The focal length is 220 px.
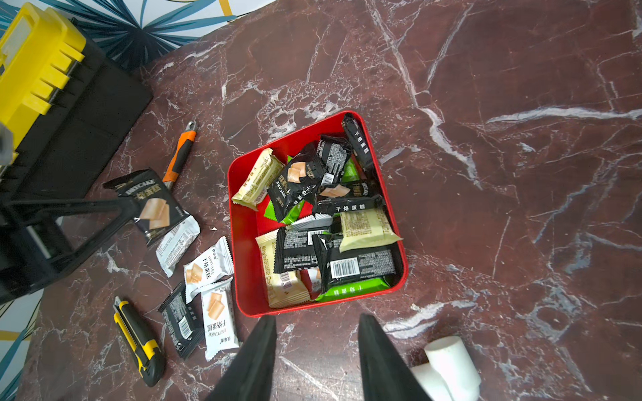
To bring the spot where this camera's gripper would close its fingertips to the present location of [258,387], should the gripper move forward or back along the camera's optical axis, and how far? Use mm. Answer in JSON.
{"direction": "back", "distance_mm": 25}

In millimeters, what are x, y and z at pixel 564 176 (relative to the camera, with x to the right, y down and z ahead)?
(243, -19, 219)

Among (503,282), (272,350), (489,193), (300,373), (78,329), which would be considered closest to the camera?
(272,350)

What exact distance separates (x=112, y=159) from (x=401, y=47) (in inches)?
24.70

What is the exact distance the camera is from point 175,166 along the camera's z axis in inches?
16.16

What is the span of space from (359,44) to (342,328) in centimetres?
36.8

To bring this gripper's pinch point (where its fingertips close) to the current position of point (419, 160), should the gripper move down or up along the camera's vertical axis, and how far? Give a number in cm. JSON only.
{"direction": "up", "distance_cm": 9.1}

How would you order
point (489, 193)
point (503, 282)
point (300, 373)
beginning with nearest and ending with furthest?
point (503, 282)
point (489, 193)
point (300, 373)

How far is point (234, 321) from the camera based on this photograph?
11.95 inches

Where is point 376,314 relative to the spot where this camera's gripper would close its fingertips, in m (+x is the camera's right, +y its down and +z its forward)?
(0.068, 0.070, 0.155)

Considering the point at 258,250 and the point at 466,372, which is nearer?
the point at 466,372

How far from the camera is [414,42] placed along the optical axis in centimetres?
31.0

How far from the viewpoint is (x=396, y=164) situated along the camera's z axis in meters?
0.280

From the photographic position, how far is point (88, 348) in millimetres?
403

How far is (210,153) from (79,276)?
0.378 meters

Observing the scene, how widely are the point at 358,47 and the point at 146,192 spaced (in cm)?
33.6

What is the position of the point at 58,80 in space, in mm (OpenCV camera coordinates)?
(-432, -184, 378)

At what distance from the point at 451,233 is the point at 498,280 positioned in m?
0.055

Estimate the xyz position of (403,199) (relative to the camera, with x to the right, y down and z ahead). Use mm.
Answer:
(105, 2, 268)

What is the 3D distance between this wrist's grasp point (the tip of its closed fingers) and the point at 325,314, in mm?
192

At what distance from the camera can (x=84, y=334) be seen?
16.35 inches

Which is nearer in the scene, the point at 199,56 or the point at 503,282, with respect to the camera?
the point at 503,282

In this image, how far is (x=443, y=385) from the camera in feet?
0.623

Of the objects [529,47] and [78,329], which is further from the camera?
[78,329]

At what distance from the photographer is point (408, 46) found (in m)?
0.312

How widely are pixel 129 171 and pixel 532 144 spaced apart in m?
0.671

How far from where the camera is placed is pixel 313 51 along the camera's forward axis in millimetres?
372
